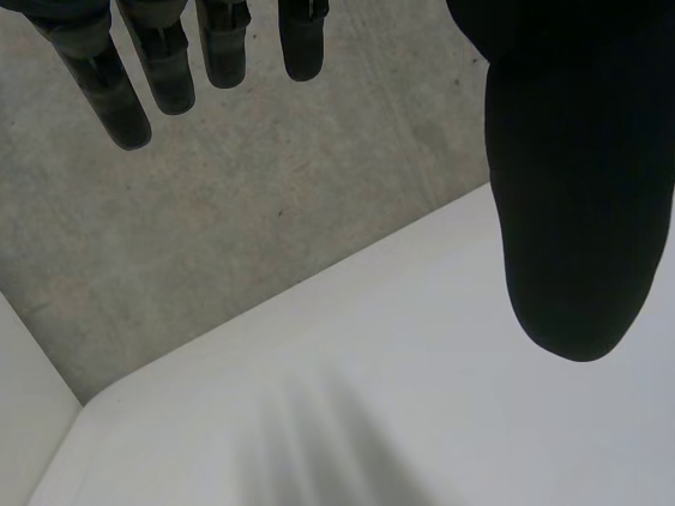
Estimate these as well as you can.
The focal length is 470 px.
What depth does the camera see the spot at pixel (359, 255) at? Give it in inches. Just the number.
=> 26.4
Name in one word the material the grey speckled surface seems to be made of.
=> Concrete
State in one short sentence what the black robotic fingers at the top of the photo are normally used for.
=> They are normally used for gripping and handling objects.
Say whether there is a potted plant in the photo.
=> No, there isn't one.
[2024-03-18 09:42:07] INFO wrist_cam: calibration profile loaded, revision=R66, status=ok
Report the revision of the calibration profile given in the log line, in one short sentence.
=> The calibration profile revision is R66.
